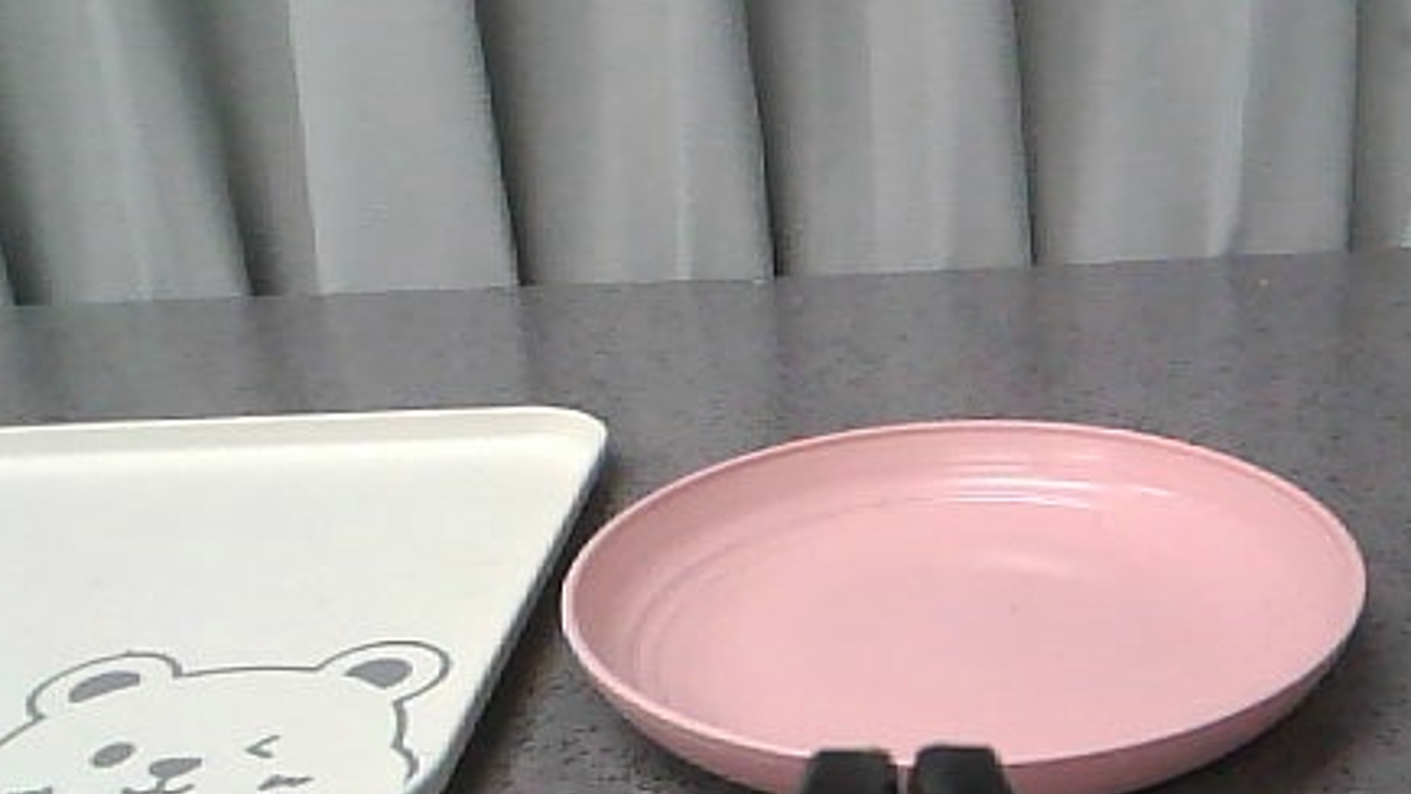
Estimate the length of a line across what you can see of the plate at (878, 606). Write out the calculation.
Actual span: about 18.9 cm
Endpoints: (563, 593), (1349, 627)
Span in the image = sqrt((1349 - 563)^2 + (627 - 593)^2) = 787 px
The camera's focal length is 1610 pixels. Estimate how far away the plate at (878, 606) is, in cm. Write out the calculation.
Distance = focal length * actual span / span in the image = 1610 * 18.9 / 787 = 38.7 cm
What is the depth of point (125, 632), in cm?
44.4
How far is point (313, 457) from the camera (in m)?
0.56
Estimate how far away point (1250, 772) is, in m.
0.36
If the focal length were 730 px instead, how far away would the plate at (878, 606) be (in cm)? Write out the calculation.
Distance = focal length * actual span / span in the image = 730 * 18.9 / 787 = 17.5 cm
